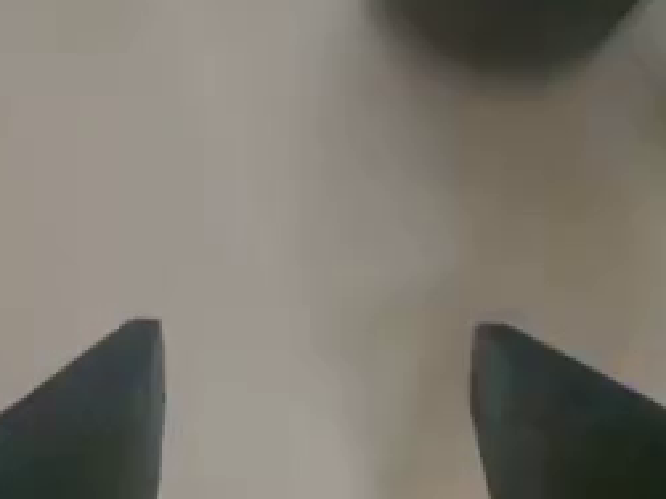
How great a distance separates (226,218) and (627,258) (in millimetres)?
113

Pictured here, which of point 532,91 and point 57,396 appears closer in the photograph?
point 57,396

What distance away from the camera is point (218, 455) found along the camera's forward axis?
0.221 metres

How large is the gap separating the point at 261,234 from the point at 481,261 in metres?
0.062

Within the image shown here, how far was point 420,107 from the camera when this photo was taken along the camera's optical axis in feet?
0.876

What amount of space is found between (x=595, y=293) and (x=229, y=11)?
0.144 metres

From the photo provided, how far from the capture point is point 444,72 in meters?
0.273

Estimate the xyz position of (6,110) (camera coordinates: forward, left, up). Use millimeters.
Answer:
(263, 104, 44)

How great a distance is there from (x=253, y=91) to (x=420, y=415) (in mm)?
112

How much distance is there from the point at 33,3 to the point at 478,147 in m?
0.155

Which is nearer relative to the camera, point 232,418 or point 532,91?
point 232,418

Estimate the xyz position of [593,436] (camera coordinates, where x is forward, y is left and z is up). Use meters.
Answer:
(0.084, -0.024, -0.018)

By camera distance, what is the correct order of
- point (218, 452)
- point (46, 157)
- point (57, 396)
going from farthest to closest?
point (46, 157) > point (218, 452) > point (57, 396)

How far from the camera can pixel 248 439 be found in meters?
0.223

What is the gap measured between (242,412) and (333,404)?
0.078 ft

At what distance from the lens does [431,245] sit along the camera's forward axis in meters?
0.247

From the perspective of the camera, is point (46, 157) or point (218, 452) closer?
point (218, 452)

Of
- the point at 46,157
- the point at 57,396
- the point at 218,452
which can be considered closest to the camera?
the point at 57,396

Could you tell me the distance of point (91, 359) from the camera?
89 millimetres

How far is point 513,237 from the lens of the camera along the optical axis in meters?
0.249

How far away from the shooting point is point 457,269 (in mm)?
244

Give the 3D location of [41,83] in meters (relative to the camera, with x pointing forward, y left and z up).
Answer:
(0.267, 0.094, 0.053)

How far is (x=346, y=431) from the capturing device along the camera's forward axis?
8.83 inches
